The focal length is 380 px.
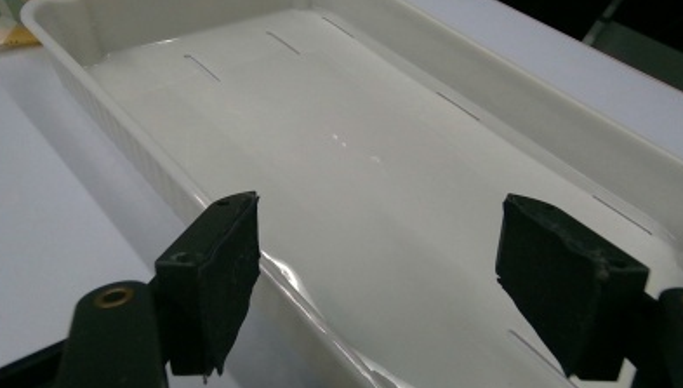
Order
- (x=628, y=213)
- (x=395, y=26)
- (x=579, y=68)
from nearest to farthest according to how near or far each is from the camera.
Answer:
(x=628, y=213) < (x=395, y=26) < (x=579, y=68)

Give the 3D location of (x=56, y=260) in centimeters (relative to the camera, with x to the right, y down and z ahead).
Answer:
(-11.0, 2.5, 14.5)

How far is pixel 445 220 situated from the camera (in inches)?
7.46

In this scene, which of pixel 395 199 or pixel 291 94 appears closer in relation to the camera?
pixel 395 199

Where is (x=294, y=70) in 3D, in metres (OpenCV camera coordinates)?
(-0.031, -0.082, 0.248)

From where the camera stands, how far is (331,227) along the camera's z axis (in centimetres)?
17.5

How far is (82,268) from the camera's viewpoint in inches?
5.69

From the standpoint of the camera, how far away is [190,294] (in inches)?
2.55

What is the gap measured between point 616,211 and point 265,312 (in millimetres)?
205

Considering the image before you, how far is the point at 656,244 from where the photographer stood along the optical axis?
206mm

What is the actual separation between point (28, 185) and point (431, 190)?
0.188 metres

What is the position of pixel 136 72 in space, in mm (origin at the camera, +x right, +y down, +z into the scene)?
(-120, -72, 220)

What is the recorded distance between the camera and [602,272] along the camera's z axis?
2.51 inches

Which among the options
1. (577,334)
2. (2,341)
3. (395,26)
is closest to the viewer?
(577,334)

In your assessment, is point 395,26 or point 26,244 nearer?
point 26,244

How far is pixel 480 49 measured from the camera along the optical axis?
0.237m

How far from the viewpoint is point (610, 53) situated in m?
1.513

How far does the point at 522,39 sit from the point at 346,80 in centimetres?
21.2

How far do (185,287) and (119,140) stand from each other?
129mm

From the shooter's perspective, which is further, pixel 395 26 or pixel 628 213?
pixel 395 26

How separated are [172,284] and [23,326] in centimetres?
10.7

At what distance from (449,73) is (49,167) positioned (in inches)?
9.33

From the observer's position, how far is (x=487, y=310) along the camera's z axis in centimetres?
16.1
